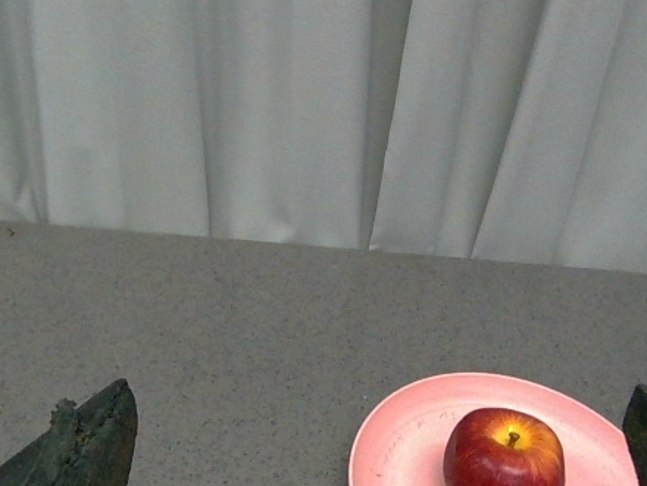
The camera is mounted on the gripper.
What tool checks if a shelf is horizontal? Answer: A spirit level
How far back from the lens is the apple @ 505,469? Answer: 14in.
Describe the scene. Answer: A speckled grey surface sits in front of a pale, pleated curtain. At the lower right is a pink plate holding a red and yellow fruit. Dark gripper fingertips show at the left and right edges.
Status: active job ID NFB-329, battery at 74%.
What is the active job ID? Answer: The active job ID is NFB-329.
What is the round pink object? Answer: A plate
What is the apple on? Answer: A pink plate
